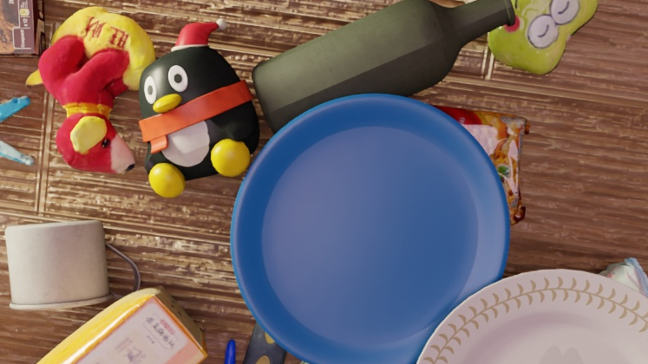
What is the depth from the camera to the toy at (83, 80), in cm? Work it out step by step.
Edge pixels: (90, 6), (90, 172)
Real span across the line of sight ~ 13.7 cm
Apparent span = 172 - 6 = 166 px
Focal length ~ 800 px
Distance = focal length * real span / apparent span = 800 * 13.7 / 166 = 66.0 cm
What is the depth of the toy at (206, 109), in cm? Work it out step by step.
Edge pixels: (181, 29), (180, 194)
Real span across the line of sight ~ 13.3 cm
Apparent span = sqrt((181 - 180)**2 + (194 - 29)**2) = 165 px
Distance = focal length * real span / apparent span = 800 * 13.3 / 165 = 64.5 cm
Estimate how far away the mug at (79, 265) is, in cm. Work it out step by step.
Edge pixels: (8, 274), (136, 265)
Real span across the line of sight ~ 11.0 cm
Apparent span = sqrt((136 - 8)**2 + (274 - 265)**2) = 128 px
Distance = focal length * real span / apparent span = 800 * 11.0 / 128 = 68.8 cm
